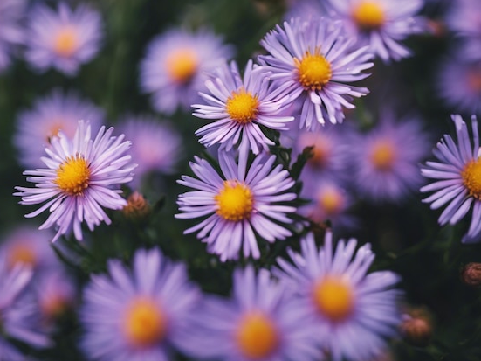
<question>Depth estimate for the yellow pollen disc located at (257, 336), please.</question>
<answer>16.4 cm</answer>
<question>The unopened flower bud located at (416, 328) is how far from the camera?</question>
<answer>19.4 cm</answer>
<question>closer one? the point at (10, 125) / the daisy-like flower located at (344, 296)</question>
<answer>The daisy-like flower located at (344, 296)</answer>
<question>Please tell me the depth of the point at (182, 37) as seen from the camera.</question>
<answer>28.1 cm</answer>
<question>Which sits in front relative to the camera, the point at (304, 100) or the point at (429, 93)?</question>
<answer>The point at (304, 100)</answer>
